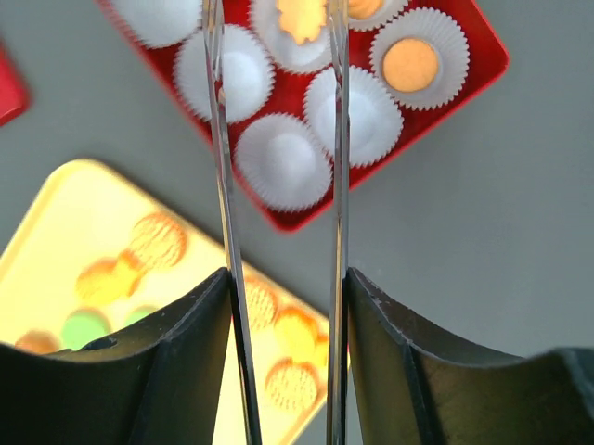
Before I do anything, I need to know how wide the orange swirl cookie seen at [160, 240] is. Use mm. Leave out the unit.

48

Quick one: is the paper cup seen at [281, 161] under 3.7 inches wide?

Yep.

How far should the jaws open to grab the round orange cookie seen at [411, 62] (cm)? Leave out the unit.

4.4

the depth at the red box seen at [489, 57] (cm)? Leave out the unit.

25.1

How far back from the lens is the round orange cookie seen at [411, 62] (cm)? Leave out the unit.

28.8

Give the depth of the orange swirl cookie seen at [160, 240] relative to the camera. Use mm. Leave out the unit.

310

